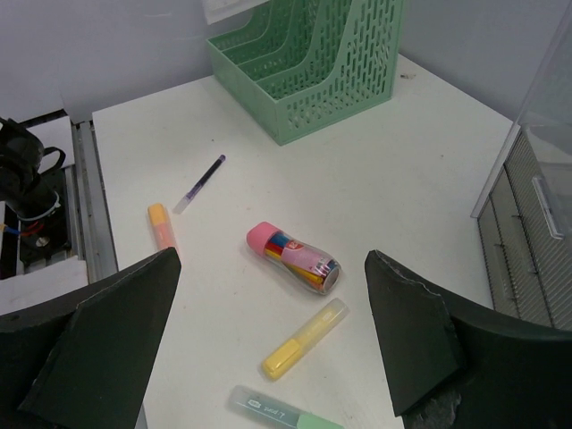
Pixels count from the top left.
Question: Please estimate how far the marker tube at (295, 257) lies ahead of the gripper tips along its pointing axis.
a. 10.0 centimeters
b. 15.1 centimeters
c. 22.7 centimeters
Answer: b

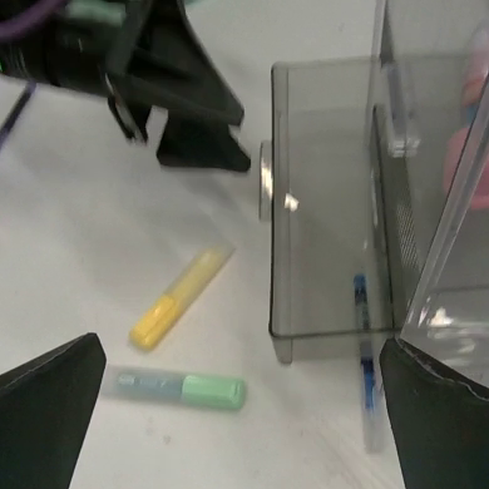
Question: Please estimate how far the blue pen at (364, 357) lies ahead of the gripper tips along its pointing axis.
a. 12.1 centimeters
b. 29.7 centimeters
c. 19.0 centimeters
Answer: a

